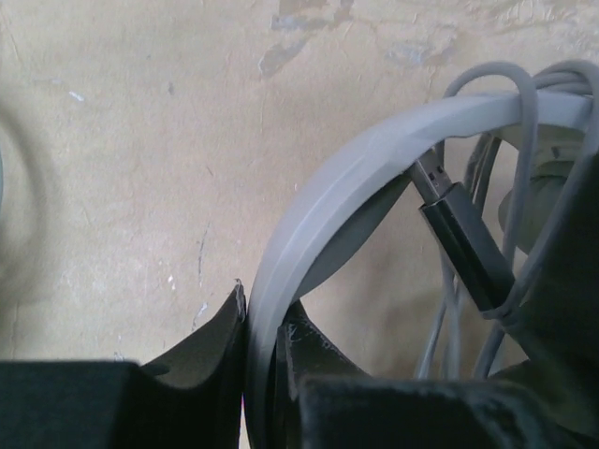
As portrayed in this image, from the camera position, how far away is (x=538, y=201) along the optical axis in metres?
0.136

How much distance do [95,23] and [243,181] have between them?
0.407 ft

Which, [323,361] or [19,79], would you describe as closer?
[323,361]

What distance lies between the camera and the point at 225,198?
9.01 inches

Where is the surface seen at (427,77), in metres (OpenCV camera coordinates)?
(0.076, -0.088, 0.240)

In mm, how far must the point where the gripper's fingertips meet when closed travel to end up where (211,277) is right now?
88

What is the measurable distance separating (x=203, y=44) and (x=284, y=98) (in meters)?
0.056

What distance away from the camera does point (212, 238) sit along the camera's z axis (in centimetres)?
22.7

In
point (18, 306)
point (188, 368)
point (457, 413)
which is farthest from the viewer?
point (18, 306)

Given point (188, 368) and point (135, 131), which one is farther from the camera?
point (135, 131)

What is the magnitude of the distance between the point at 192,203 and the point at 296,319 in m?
0.135

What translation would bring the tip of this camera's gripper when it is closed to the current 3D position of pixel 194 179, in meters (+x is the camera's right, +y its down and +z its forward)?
(-0.049, -0.052, 0.080)

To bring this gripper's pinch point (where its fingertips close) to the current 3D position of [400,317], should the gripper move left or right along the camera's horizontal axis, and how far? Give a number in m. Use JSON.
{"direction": "right", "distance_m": 0.069}

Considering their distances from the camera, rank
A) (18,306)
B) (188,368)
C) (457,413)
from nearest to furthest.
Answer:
(457,413), (188,368), (18,306)

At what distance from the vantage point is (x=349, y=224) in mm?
108

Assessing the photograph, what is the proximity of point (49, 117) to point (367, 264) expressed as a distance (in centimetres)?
19.9

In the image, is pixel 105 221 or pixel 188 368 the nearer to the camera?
pixel 188 368

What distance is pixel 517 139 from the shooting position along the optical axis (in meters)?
0.120

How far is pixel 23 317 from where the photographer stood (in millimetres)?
218

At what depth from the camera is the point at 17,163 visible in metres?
0.221

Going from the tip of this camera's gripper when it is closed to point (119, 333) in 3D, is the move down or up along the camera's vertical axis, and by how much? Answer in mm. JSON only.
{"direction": "down", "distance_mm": 35}

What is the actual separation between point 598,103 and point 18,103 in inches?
10.56

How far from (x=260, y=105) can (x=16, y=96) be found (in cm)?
13.8

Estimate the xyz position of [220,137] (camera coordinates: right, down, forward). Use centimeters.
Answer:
(-4.6, -5.0, 23.0)

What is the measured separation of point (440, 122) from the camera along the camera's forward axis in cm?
10.6

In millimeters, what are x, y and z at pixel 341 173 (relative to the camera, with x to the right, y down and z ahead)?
(11, -13, 105)

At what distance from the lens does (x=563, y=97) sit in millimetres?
113
